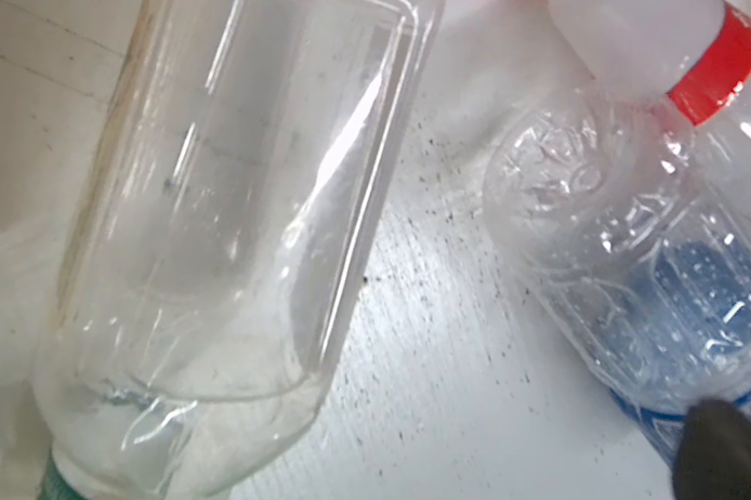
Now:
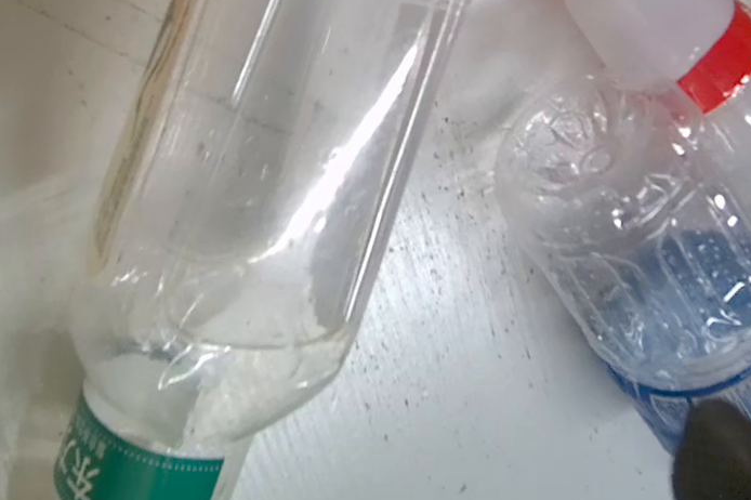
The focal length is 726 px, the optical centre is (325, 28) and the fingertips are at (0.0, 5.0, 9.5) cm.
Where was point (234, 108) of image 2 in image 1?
[200, 145]
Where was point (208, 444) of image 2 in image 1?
out of view
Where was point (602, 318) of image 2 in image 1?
[599, 342]
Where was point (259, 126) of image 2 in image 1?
[233, 159]
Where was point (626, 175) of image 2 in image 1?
[615, 195]
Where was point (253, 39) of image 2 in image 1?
[207, 78]
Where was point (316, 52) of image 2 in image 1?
[290, 79]
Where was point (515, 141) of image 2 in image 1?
[504, 159]
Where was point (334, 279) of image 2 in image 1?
[306, 325]
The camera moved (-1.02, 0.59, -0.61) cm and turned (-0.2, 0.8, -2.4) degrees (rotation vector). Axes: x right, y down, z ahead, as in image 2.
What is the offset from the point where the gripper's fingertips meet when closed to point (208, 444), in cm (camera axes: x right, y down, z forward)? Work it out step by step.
Same point in image 1: out of view, so can't triangulate
Estimated depth ≈ 15.5 cm
Right of the camera ≈ -2.5 cm
Down from the camera ≈ 8.3 cm
From the fingertips = (right, down, depth) - fingertips = (-2.5, 8.3, 15.5) - (0.0, 5.0, 9.5) = (-2.5, 3.3, 6.0) cm
Between the fingers? no
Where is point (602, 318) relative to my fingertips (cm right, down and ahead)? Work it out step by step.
Same point in image 1: (599, 342)
Lens distortion: small
With the camera's turn undone = (599, 342) rotated by (0.2, -0.8, 2.4) degrees = (574, 348)
Shift in y = 348 - 318 = 30 px
Pixels from centre = 348 - 28 = 320 px
Depth = (focal length * move down - pixels from centre * move ahead) / shift = (726 * 0.59 - 320 * (-0.61)) / 30 = (428.34 - (-195.2)) / 30 = 623.54 / 30 = 20.8 cm
Right of the camera ≈ 7.9 cm
Down from the camera ≈ 7.8 cm
From the fingertips = (right, down, depth) - fingertips = (7.9, 7.8, 20.8) - (0.0, 5.0, 9.5) = (7.9, 2.8, 11.3) cm
Between the fingers? no
